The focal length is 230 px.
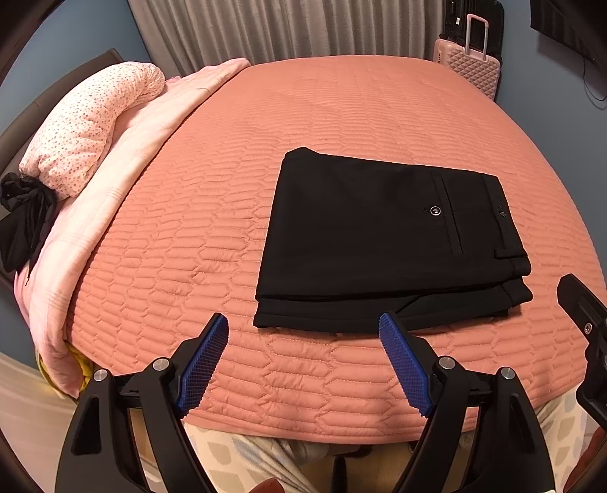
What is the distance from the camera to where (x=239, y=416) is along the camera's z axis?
0.664 feet

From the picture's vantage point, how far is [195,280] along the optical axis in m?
0.289

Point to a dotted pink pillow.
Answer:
(87,125)

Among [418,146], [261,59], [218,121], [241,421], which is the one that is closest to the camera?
[241,421]

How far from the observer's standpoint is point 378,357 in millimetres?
213

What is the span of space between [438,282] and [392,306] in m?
0.053

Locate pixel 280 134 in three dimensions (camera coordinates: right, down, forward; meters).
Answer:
(-0.049, -0.262, 0.441)

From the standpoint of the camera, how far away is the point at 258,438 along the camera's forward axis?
21.8 cm

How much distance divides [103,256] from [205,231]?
265mm

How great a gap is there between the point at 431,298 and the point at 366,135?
0.330 m

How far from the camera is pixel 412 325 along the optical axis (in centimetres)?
20.6

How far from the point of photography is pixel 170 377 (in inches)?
2.73

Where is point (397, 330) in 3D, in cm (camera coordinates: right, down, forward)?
(4.1, 3.0, 9.6)

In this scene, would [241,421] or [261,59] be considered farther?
[261,59]

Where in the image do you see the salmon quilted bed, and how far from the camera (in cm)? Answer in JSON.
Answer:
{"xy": [189, 227], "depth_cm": 34.1}

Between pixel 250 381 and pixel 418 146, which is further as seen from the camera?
pixel 418 146

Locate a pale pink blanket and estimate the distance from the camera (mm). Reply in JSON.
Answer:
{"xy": [125, 159], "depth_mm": 491}

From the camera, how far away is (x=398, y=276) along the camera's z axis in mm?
217

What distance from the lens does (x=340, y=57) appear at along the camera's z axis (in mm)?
827

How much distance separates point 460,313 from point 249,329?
8.69 inches
